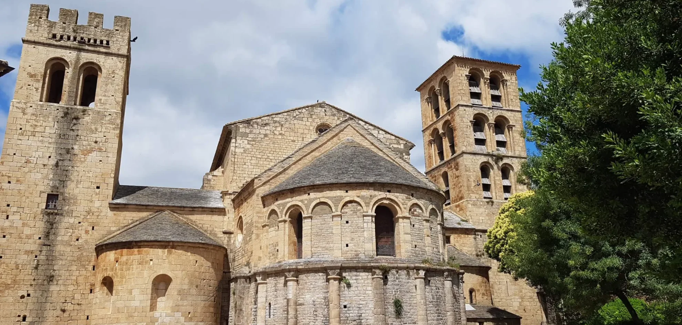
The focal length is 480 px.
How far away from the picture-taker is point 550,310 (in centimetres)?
2794

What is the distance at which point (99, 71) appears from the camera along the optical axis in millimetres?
23250

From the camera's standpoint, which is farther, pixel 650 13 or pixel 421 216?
pixel 421 216

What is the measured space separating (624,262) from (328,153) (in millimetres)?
11797

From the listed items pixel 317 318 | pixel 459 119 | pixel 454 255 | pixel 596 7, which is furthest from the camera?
pixel 459 119

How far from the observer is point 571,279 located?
1728 centimetres

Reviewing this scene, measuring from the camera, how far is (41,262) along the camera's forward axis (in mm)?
19422

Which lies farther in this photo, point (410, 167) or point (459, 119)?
point (459, 119)

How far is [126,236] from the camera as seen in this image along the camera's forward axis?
1920 cm

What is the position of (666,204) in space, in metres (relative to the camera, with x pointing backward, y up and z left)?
(-8.34, -0.73, -5.66)

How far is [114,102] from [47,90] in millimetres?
2986

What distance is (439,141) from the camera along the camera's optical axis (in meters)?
36.5

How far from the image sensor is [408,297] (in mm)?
16469

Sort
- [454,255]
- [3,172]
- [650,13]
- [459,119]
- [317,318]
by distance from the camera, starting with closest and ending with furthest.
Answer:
[650,13] → [317,318] → [3,172] → [454,255] → [459,119]

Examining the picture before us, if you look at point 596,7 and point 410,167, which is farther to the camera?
point 410,167

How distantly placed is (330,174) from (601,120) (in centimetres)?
1080

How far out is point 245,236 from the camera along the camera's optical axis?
20.3 m

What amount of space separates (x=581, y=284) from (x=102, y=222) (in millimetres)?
19458

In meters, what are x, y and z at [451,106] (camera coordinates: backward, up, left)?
(-34.69, 4.06, -7.96)

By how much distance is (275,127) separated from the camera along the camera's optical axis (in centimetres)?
2386

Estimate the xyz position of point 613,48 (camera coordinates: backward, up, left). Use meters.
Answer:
(-8.52, 2.03, -4.84)

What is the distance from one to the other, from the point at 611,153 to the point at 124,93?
23454 millimetres

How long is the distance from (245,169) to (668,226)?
17677 mm
